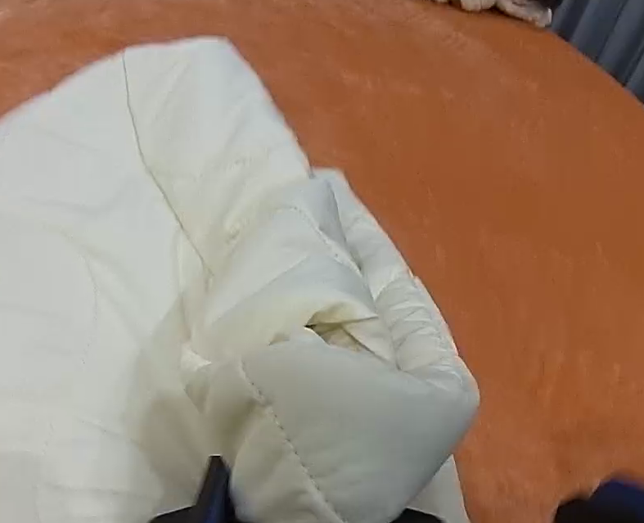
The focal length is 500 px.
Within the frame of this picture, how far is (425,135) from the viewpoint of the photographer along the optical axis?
0.52m

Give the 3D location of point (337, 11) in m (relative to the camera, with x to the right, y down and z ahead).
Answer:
(0.030, -0.434, 0.801)

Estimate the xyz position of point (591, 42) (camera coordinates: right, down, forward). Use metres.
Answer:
(1.016, -0.876, 1.617)

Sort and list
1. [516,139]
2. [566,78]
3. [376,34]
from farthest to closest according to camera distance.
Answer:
[566,78] > [376,34] > [516,139]

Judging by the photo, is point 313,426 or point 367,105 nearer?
point 313,426

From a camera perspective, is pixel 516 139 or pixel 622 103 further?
pixel 622 103

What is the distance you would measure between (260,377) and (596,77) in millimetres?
1226

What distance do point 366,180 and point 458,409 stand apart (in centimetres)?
35.4

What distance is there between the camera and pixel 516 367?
31.3cm

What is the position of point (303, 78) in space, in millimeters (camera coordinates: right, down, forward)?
(-19, -214, 562)

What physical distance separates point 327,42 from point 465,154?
0.28 metres

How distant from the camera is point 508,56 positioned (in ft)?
2.90

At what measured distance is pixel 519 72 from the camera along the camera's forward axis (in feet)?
2.69

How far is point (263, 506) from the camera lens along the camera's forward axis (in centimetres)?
8.9

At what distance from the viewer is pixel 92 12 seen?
0.64m

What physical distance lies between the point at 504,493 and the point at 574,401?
94mm

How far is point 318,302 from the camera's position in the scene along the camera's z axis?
0.11m

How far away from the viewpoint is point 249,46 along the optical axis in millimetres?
607

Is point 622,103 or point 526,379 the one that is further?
point 622,103

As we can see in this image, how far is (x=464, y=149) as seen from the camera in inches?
20.57

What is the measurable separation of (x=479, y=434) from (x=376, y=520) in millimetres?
211

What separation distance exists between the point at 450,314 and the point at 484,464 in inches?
4.28

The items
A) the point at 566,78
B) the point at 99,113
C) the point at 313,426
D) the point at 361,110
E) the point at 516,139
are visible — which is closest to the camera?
the point at 313,426
